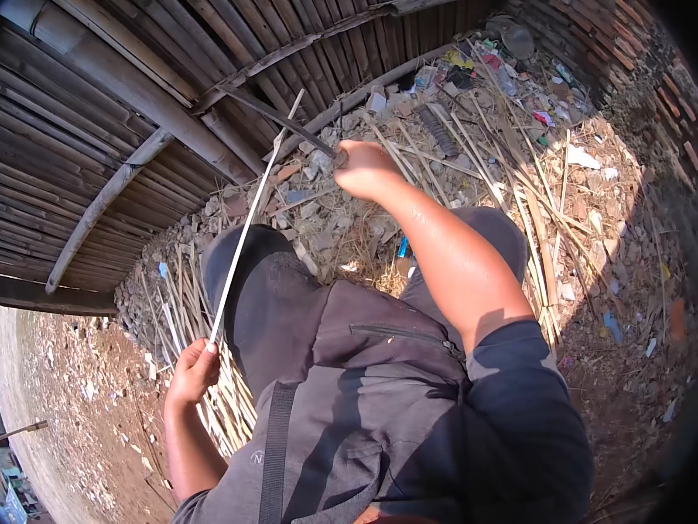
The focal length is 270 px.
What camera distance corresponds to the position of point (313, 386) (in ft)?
1.082

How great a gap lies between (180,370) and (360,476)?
12.58 inches

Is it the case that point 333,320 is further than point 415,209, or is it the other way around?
point 415,209

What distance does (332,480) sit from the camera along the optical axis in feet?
0.578

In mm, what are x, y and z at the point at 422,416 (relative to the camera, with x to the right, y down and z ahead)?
(80, 160, 239)

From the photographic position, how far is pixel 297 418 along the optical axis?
0.879ft

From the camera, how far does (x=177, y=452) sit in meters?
0.276

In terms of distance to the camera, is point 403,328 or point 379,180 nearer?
point 403,328

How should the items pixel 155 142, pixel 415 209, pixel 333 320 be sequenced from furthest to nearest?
pixel 155 142
pixel 415 209
pixel 333 320

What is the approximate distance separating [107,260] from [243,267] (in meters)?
1.008

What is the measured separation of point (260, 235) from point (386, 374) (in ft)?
0.971

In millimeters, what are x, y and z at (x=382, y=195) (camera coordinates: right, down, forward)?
(47, -90, 358)

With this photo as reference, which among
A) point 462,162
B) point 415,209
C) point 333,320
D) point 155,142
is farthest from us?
point 462,162

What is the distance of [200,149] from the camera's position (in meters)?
0.615

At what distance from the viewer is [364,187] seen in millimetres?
365

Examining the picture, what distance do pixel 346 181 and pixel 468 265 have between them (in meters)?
0.206

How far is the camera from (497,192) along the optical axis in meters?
0.727

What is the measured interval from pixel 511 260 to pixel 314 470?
372 mm

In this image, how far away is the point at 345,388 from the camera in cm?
30.6

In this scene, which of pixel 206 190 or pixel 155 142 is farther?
pixel 206 190

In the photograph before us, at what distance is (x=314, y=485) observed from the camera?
0.174 m

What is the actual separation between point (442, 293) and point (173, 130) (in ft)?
2.328

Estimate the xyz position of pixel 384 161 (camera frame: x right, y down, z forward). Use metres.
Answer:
(0.054, -0.146, 0.370)
